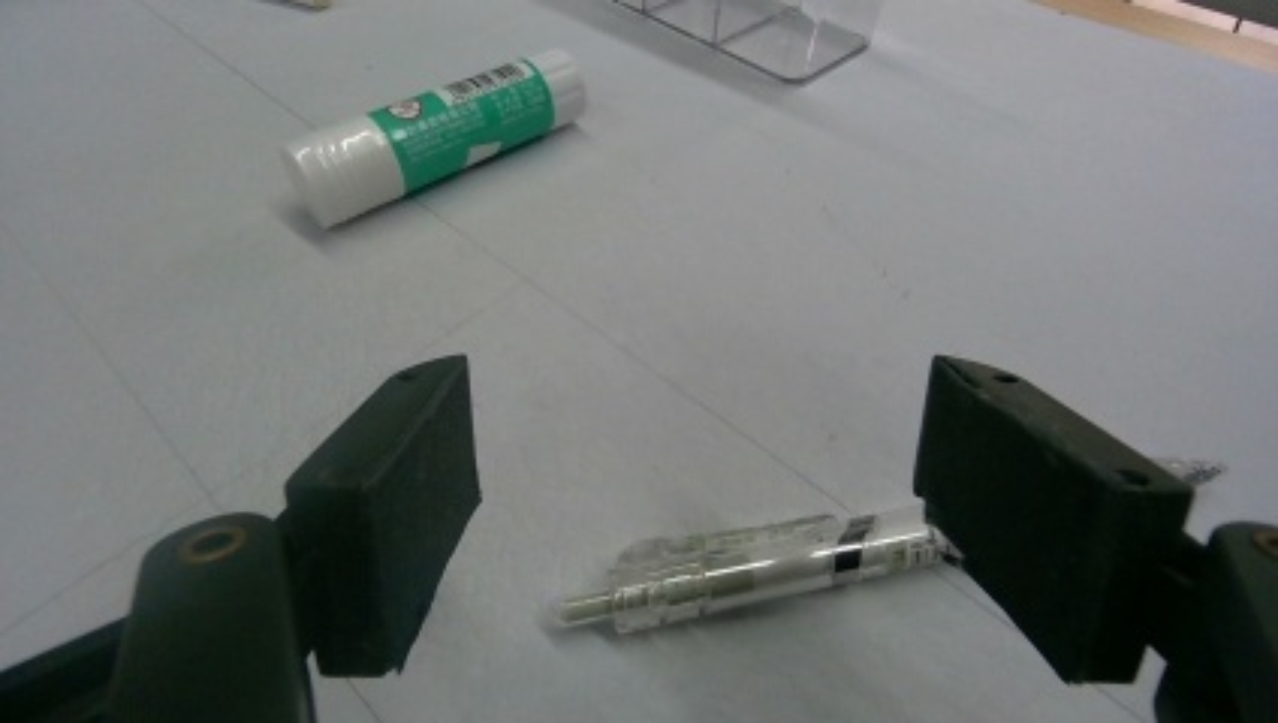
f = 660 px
depth from camera for the glue stick
Report lengths in cm.
Answer: 18.8
Give an estimate of the overall length of the glue stick. Report lengths in cm.
Answer: 9.6
